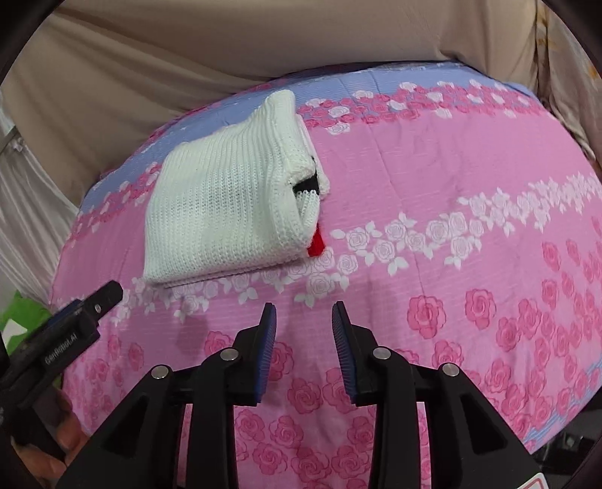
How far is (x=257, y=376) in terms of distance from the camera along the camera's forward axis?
2.81 inches

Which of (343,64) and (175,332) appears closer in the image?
(175,332)

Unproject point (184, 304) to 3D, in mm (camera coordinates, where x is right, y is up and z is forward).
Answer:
(-138, -61, 245)

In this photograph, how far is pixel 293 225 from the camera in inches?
7.19

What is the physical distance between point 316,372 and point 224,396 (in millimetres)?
142

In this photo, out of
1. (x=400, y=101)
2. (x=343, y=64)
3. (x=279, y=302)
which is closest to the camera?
(x=279, y=302)

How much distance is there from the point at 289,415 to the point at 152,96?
0.81m

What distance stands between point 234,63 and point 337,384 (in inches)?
26.39

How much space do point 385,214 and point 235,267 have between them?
0.16 m

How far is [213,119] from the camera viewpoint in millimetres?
451

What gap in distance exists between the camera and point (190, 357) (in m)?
0.21

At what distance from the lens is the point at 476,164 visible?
0.767ft

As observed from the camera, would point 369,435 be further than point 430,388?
Yes

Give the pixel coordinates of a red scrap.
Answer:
(315, 243)

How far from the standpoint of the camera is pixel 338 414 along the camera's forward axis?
0.524ft

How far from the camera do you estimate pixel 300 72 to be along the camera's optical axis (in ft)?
1.58

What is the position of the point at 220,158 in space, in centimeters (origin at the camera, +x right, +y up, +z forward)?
(-9.6, 11.3, 24.9)

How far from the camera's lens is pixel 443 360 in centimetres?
15.7
